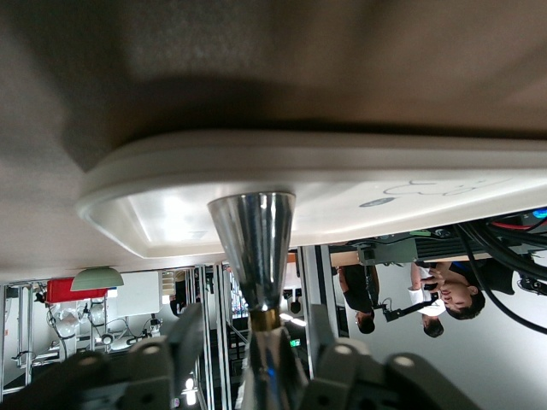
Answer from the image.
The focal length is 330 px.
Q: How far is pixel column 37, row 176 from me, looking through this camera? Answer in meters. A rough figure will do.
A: Around 0.10 meters
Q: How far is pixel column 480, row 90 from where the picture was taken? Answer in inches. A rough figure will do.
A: Around 3 inches
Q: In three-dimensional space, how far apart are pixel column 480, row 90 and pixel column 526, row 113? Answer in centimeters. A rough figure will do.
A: Around 3 centimeters
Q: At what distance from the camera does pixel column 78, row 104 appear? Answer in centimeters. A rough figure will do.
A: Around 6 centimeters
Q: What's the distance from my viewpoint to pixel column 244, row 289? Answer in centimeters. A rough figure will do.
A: Around 13 centimeters
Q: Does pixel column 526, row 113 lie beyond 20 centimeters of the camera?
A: No
